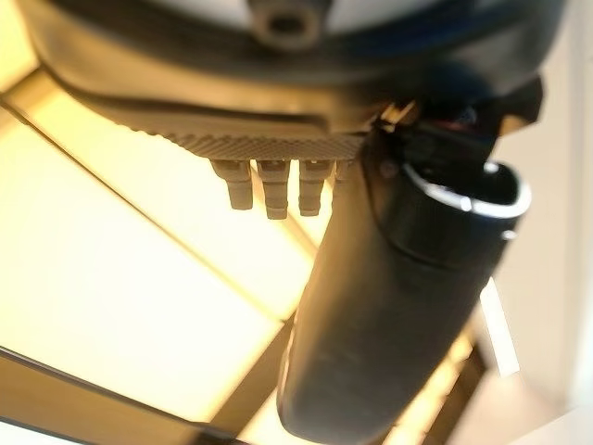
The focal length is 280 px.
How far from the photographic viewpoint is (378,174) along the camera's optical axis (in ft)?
0.176

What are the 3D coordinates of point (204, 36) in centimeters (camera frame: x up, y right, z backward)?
(2.9, -1.5, -4.1)

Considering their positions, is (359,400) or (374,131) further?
(359,400)

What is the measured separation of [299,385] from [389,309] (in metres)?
0.043

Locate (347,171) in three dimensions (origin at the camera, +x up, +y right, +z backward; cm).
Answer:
(1.4, 0.9, -6.3)

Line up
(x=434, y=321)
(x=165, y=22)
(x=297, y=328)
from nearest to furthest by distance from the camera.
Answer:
(x=165, y=22), (x=434, y=321), (x=297, y=328)

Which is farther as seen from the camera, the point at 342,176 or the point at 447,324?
the point at 342,176

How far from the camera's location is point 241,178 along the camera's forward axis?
0.111 metres

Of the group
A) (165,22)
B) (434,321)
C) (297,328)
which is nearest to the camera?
(165,22)

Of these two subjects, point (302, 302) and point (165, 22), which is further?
point (302, 302)

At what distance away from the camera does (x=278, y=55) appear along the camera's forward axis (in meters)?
0.044

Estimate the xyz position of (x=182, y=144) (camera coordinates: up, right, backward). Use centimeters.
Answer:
(2.3, -3.2, -7.3)

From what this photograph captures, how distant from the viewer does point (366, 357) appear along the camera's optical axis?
6.9 cm

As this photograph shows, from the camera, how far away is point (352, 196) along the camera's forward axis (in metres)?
0.059

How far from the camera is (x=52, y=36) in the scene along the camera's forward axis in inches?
1.64

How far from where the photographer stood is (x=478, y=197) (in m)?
0.054

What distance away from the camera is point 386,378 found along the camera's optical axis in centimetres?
7.2

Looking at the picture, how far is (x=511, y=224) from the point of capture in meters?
0.051

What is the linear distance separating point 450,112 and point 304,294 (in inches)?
2.20

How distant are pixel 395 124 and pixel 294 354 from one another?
67 millimetres

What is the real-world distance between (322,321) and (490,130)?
53 millimetres

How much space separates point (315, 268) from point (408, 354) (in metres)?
0.030

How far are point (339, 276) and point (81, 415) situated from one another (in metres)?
0.526
